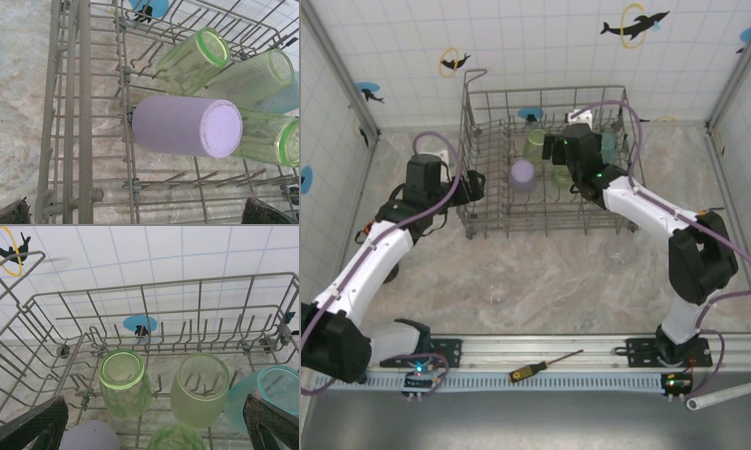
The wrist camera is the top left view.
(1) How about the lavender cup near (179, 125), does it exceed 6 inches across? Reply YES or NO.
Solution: NO
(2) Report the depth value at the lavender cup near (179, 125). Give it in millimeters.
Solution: about 238 millimeters
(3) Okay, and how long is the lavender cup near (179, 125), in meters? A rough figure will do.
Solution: about 0.14 meters
